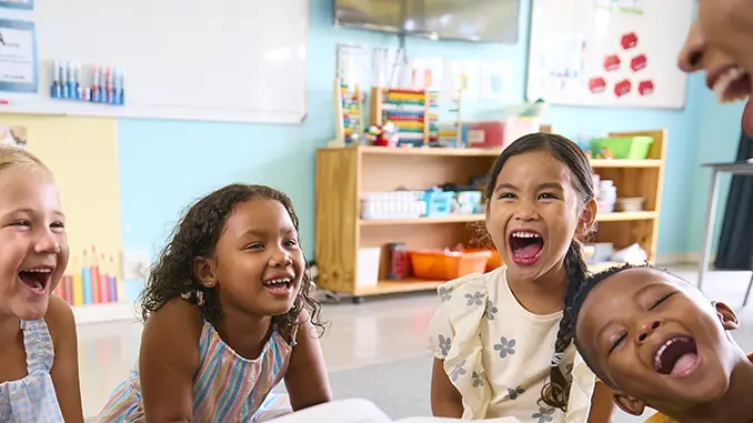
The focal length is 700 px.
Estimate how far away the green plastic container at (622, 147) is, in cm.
388.9
